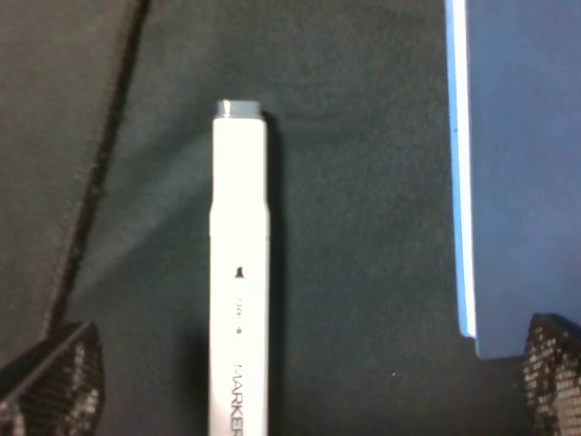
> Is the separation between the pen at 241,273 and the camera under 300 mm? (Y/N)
Y
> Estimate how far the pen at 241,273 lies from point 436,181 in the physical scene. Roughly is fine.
65 mm
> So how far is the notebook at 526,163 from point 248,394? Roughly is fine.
98 mm
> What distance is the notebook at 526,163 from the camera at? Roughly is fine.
153 mm
